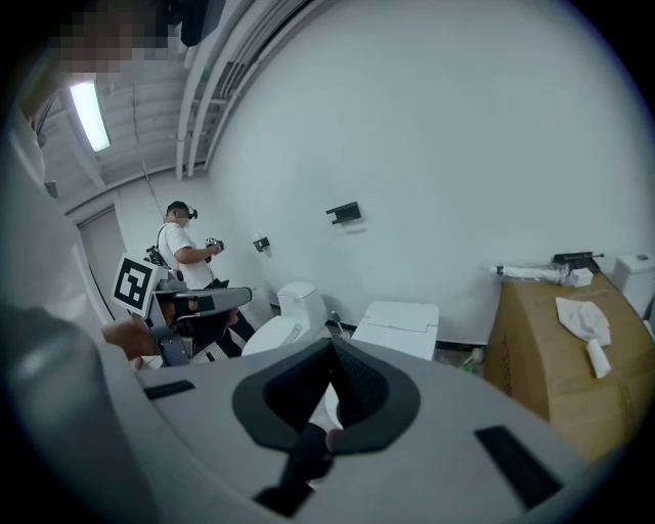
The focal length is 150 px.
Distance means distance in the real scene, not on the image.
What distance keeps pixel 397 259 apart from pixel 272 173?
1.16m

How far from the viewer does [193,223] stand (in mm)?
1841

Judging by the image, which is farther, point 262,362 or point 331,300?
point 331,300

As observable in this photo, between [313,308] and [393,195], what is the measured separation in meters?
0.92

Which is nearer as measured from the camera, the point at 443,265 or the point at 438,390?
the point at 438,390

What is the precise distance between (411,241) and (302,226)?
31.51 inches

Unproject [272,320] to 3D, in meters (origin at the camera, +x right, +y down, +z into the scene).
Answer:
(-0.496, 0.476, 1.190)

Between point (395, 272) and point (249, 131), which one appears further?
point (249, 131)

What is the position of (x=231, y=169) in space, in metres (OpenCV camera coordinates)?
(-1.168, -1.092, 1.439)

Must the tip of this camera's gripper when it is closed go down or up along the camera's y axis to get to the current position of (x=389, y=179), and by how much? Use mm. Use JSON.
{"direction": "up", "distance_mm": 472}

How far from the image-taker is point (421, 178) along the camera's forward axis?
0.60 metres

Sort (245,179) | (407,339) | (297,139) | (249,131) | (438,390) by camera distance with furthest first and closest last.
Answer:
1. (245,179)
2. (249,131)
3. (297,139)
4. (407,339)
5. (438,390)

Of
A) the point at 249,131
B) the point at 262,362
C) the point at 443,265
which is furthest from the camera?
the point at 249,131

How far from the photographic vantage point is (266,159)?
1.08 m

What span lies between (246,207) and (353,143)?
1.40 meters

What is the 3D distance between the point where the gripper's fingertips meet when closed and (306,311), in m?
1.05

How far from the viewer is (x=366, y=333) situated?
0.75 metres

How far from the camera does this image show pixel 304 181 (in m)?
0.98

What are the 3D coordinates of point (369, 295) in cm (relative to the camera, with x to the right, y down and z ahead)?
(27.2, 23.2, 109.4)

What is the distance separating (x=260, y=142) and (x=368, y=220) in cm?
113.8

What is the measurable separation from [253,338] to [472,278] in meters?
1.49

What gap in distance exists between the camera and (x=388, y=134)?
1.915 ft

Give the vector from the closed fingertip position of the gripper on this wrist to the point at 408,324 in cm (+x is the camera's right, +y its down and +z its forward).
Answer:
(38.2, 25.0, 58.1)

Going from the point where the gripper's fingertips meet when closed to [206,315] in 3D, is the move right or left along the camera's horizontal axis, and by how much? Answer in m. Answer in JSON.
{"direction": "left", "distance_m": 0.158}

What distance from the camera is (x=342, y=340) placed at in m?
0.10

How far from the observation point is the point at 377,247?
90.2 cm

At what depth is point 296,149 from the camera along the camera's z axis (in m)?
0.90
